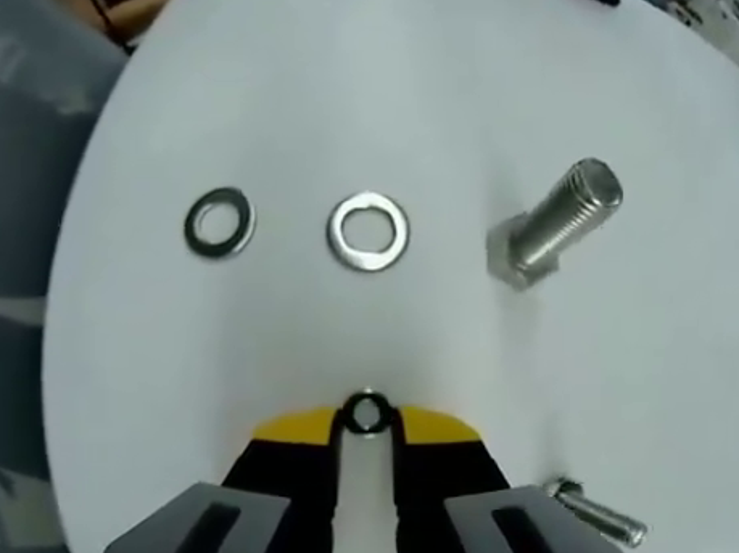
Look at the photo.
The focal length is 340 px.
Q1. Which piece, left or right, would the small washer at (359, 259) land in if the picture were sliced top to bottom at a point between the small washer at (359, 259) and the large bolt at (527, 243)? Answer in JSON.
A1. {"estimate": "left"}

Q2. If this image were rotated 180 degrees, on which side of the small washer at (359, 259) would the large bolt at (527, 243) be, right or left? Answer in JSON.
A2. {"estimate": "left"}

